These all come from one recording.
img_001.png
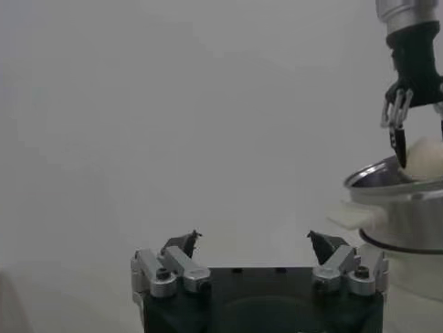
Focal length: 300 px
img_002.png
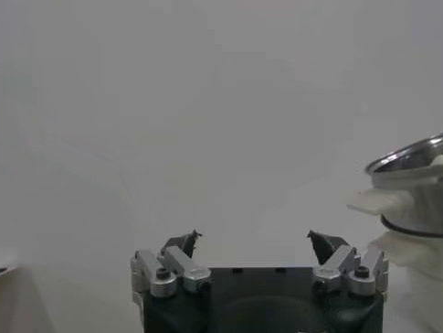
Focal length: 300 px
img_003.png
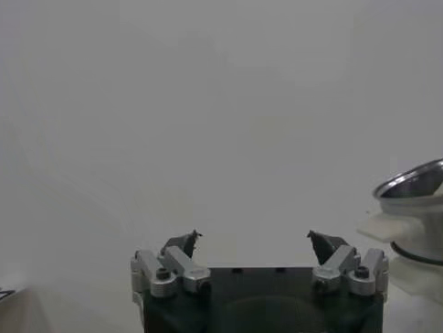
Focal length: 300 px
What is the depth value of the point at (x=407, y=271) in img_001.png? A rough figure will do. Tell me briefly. Somewhere near 310 millimetres.
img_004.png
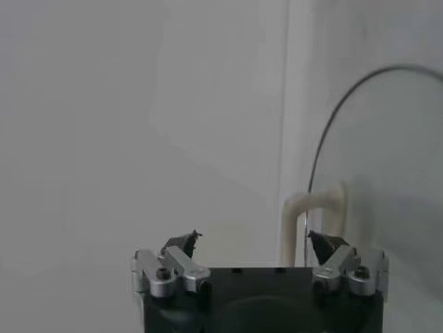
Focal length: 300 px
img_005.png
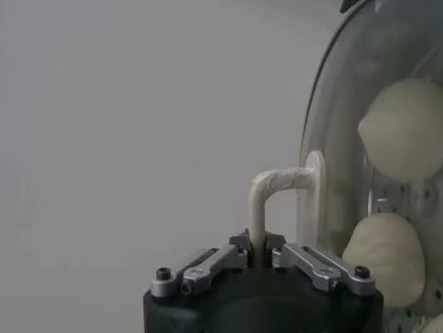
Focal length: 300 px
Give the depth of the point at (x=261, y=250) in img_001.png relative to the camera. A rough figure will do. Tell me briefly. About 605 millimetres.
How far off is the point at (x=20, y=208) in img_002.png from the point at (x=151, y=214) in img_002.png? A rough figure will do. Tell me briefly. Just about 222 millimetres.
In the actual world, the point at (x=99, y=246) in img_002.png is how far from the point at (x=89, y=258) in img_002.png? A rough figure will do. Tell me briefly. It's about 28 millimetres.
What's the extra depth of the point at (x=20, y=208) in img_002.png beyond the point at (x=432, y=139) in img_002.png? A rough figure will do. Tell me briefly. 87 millimetres farther.
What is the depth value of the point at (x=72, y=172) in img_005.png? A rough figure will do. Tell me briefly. 580 millimetres.
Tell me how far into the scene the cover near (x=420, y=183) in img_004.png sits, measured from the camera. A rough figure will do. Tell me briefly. It's about 202 millimetres away.
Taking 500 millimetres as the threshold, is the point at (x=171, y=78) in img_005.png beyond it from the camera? yep
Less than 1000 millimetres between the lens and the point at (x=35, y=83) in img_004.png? yep
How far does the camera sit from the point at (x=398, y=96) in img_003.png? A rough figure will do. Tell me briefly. The point at (x=398, y=96) in img_003.png sits about 597 millimetres away.
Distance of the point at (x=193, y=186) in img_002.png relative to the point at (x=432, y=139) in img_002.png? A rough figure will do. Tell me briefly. It's about 405 millimetres.
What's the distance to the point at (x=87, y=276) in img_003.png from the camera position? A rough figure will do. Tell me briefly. 548 millimetres, roughly.
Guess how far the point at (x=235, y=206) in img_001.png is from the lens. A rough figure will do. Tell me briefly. Roughly 591 millimetres.
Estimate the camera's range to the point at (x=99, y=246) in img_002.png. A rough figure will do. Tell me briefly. Maybe 552 millimetres.
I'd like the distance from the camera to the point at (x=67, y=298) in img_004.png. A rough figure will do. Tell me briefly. It's about 436 millimetres away.
